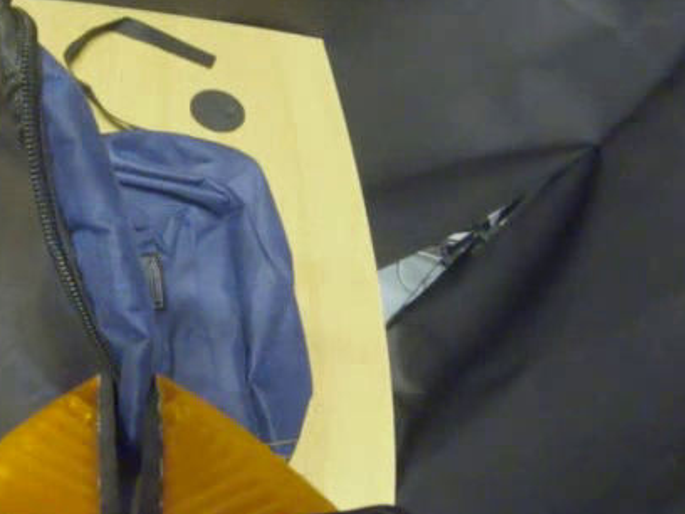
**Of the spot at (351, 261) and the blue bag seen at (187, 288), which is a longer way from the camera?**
The spot at (351, 261).

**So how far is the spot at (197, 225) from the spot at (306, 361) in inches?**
About 5.4 in.

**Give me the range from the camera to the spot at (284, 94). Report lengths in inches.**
About 22.4 in.

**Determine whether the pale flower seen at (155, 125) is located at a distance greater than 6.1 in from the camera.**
No pale flower in this image.

